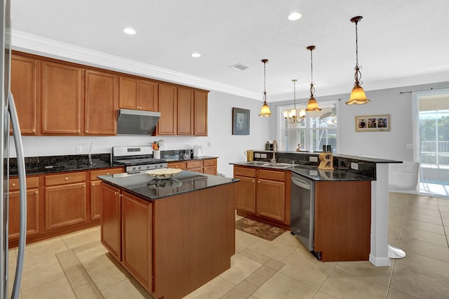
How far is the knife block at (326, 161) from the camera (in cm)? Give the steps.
Edge pixels: (325, 152), (325, 169)
Real size ≈ 24.3 cm
Apparent size = 169 − 152 = 17 px
Focal length ≈ 230 px
Distance from the camera = focal length × real size ÷ apparent size = 230 × 24.3 ÷ 17 = 328.8 cm
